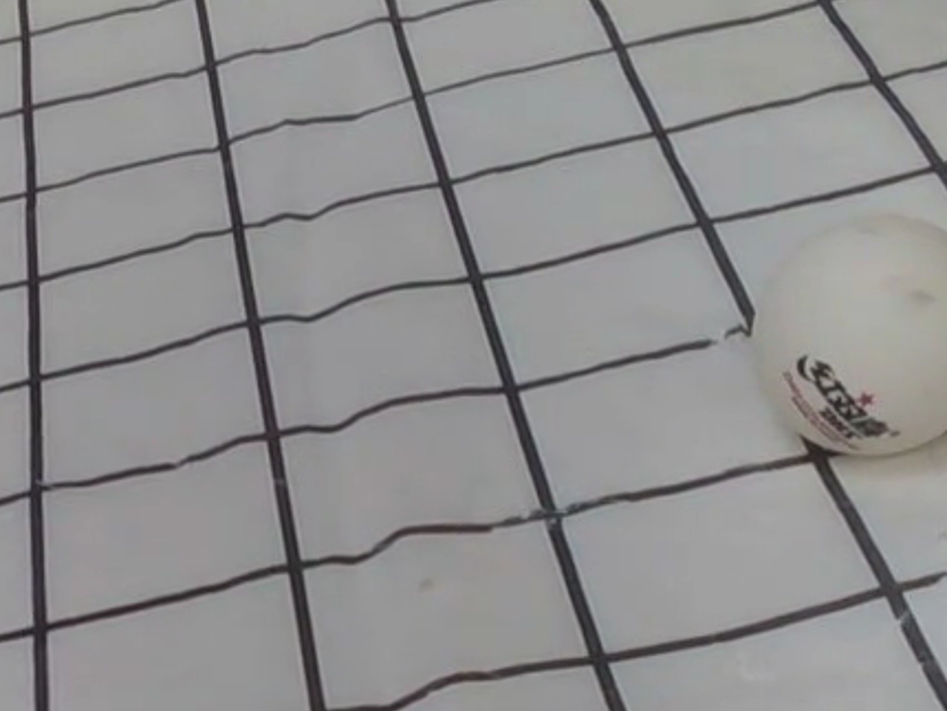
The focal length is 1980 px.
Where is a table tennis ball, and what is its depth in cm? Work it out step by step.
Location: (875, 324)
Edges: (834, 230), (919, 443)
Apparent size = sqrt((919 - 834)^2 + (443 - 230)^2) = 229 px
Physical size: about 3.8 cm
Distance = focal length * physical size / apparent size = 1980 * 3.8 / 229 = 32.9 cm
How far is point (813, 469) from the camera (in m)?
0.343
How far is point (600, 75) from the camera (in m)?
0.454
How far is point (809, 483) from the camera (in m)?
0.340
